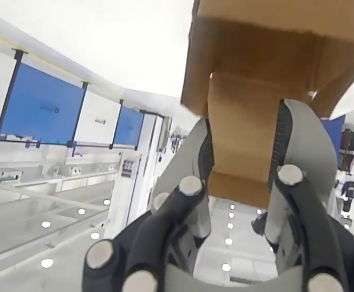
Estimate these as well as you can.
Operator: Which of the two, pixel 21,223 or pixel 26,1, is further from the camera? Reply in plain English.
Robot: Pixel 21,223.
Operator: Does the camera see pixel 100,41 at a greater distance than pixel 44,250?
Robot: No.
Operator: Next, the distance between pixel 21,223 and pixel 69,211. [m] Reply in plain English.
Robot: 1.1m or so.
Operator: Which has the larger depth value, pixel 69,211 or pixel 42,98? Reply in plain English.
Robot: It's pixel 69,211.
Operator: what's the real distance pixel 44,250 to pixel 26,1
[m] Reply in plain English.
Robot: approx 6.3m
